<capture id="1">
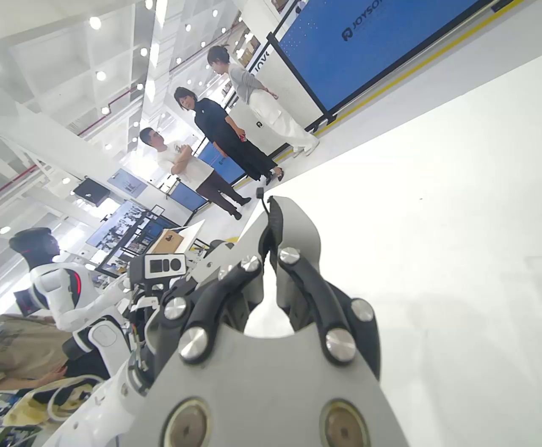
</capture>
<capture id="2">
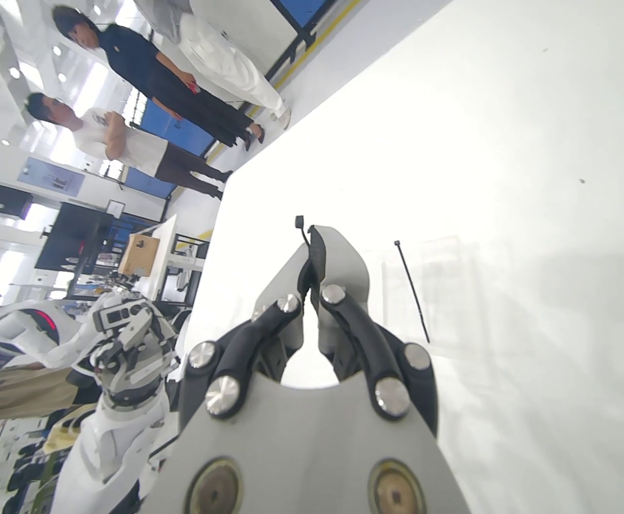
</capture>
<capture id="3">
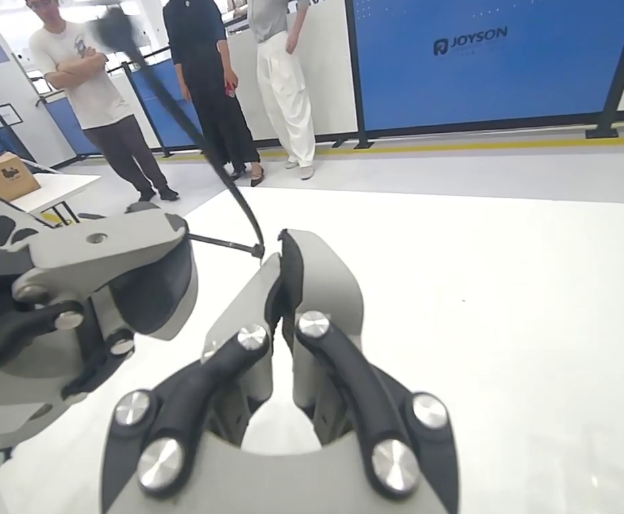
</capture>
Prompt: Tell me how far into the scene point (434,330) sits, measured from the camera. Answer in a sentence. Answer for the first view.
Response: From where the picture was taken, point (434,330) is about 0.6 feet away.

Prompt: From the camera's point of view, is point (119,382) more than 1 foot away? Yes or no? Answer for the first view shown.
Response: no

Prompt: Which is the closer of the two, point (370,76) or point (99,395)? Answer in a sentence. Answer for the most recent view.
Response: Measured from the camera, the closer of point (370,76) and point (99,395) is point (99,395).

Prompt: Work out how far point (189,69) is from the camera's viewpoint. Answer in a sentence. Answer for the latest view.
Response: The estimated depth of point (189,69) from the camera is 6.8 feet.

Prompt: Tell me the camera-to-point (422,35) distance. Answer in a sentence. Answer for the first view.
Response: The estimated depth of point (422,35) from the camera is 5.3 feet.

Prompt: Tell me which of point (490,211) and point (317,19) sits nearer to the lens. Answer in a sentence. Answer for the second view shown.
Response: Between point (317,19) and point (490,211), the nearer to the camera turns out to be point (490,211).

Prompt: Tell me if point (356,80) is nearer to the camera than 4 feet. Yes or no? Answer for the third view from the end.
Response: no

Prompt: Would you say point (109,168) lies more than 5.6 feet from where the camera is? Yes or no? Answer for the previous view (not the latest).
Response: yes

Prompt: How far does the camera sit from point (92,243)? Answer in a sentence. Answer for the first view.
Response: The range from the camera to point (92,243) is 12.1 feet.

